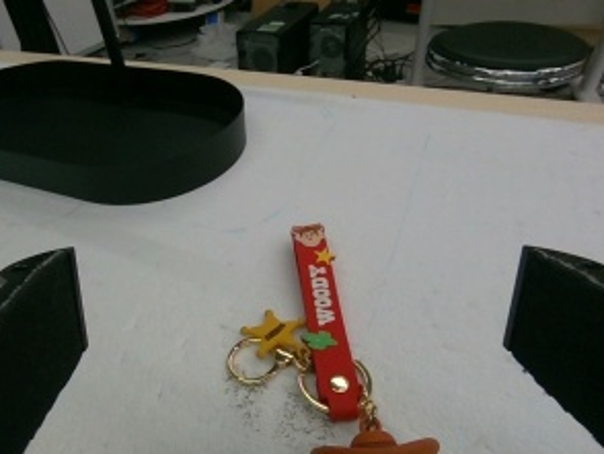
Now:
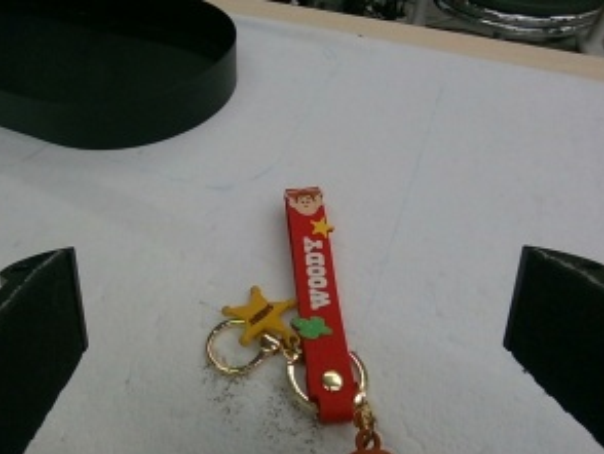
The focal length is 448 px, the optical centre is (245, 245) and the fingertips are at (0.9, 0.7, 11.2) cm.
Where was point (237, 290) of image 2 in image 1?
[253, 314]
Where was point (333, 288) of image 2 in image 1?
[337, 307]
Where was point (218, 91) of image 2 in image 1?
[230, 150]
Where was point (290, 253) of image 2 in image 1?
[298, 280]
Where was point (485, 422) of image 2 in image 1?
[480, 415]
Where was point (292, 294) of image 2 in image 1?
[301, 314]
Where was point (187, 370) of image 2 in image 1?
[212, 383]
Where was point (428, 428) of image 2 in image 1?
[428, 423]
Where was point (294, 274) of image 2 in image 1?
[303, 297]
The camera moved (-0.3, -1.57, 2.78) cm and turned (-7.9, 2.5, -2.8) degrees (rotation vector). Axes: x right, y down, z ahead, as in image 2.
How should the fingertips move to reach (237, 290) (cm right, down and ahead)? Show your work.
In image 1: (253, 314)
Lens distortion: small
Without the rotation = (253, 314) rotated by (7.9, -2.5, 2.8) degrees = (232, 252)
Parallax in y = 252 - 290 = -38 px
Pixels from centre = 252 - 245 = 7 px
Depth = (focal length · move down - pixels from centre · move ahead) / parallax = (448 · (-1.57) - 7 · 2.78) / (-38) = (-703.36 - 19.46) / (-38) = -722.82 / (-38) = 19.0 cm
Right of the camera = (x - centre x) · depth / focal length = (237 - 245) · 19.0 / 448 = -0.3 cm
Down from the camera = (y - centre y) · depth / focal length = (290 - 245) · 19.0 / 448 = 1.9 cm
Offset = (right, down, depth) - fingertips = (-0.3, 1.9, 19.0) - (0.9, 0.7, 11.2) = (-1.2, 1.2, 7.8) cm
Between the fingers? no
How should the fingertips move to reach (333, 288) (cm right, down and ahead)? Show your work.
In image 1: (337, 307)
Lens distortion: small
Without the rotation = (337, 307) rotated by (7.9, -2.5, 2.8) degrees = (314, 248)
Parallax in y = 248 - 288 = -40 px
Pixels from centre = 248 - 245 = 3 px
Depth = (focal length · move down - pixels from centre · move ahead) / parallax = (448 · (-1.57) - 3 · 2.78) / (-40) = (-703.36 - 8.34) / (-40) = -711.7 / (-40) = 17.8 cm
Right of the camera = (x - centre x) · depth / focal length = (333 - 245) · 17.8 / 448 = 3.5 cm
Down from the camera = (y - centre y) · depth / focal length = (288 - 245) · 17.8 / 448 = 1.7 cm
Offset = (right, down, depth) - fingertips = (3.5, 1.7, 17.8) - (0.9, 0.7, 11.2) = (2.6, 1.0, 6.6) cm
Between the fingers? no
